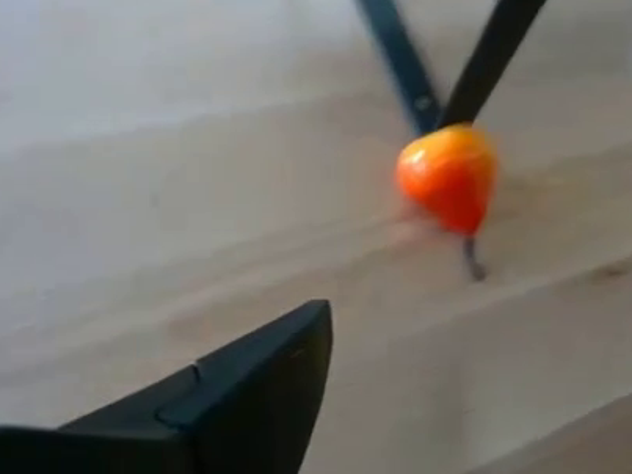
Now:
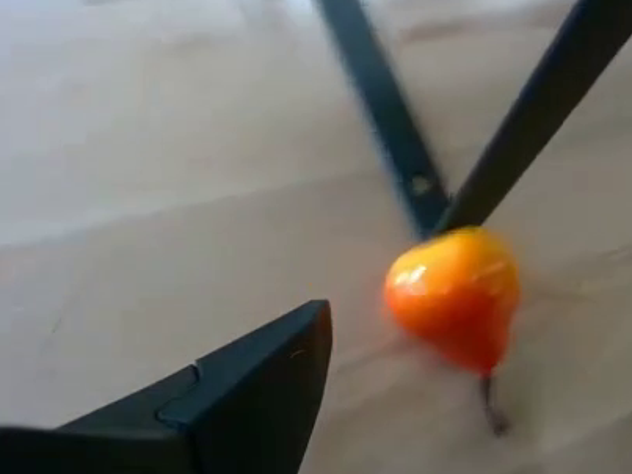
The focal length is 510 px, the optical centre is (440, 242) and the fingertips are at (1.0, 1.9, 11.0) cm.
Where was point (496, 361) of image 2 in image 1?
[477, 227]
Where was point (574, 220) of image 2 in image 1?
[544, 134]
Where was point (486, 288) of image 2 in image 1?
[469, 166]
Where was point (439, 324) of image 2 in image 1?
[435, 191]
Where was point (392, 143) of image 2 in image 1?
[400, 70]
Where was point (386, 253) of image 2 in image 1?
[397, 148]
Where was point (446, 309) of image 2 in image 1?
[439, 182]
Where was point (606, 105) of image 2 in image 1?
[573, 49]
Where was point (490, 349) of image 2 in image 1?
[473, 212]
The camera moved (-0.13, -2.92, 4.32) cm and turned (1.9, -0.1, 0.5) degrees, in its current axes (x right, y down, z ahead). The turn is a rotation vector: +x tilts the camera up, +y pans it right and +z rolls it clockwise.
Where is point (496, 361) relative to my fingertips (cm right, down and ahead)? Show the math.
Same point in image 1: (477, 227)
Lens distortion: small
With the camera's turn undone = (477, 227) rotated by (-1.9, 0.1, -0.5) degrees = (478, 244)
Parallax in y = 244 − 361 = -117 px
Pixels from centre = 244 − 242 = 2 px
Depth = (focal length × move down − pixels from centre × move ahead) ÷ parallax = (510 × (-2.92) − 2 × 4.32) ÷ (-117) = (-1489.2 − 8.64) ÷ (-117) = -1497.84 ÷ (-117) = 12.8 cm
Right of the camera = (x − centre x) × depth ÷ focal length = (496 − 440) × 12.8 ÷ 510 = 1.4 cm
Down from the camera = (y − centre y) × depth ÷ focal length = (361 − 242) × 12.8 ÷ 510 = 3.0 cm
Offset = (right, down, depth) − fingertips = (1.4, 3.0, 12.8) − (1.0, 1.9, 11.0) = (0.4, 1.1, 1.8) cm
Between the fingers? maybe
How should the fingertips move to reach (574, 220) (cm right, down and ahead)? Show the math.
Same point in image 1: (544, 134)
Lens distortion: small
With the camera's turn undone = (544, 134) rotated by (-1.9, 0.1, -0.5) degrees = (543, 151)
Parallax in y = 151 − 220 = -69 px
Pixels from centre = 151 − 242 = -91 px
Depth = (focal length × move down − pixels from centre × move ahead) ÷ parallax = (510 × (-2.92) − (-91) × 4.32) ÷ (-69) = (-1489.2 − (-393.12)) ÷ (-69) = -1096.08 ÷ (-69) = 15.9 cm
Right of the camera = (x − centre x) × depth ÷ focal length = (574 − 440) × 15.9 ÷ 510 = 4.2 cm
Down from the camera = (y − centre y) × depth ÷ focal length = (220 − 242) × 15.9 ÷ 510 = -0.7 cm
Offset = (right, down, depth) − fingertips = (4.2, -0.7, 15.9) − (1.0, 1.9, 11.0) = (3.2, -2.6, 4.9) cm
Between the fingers? no
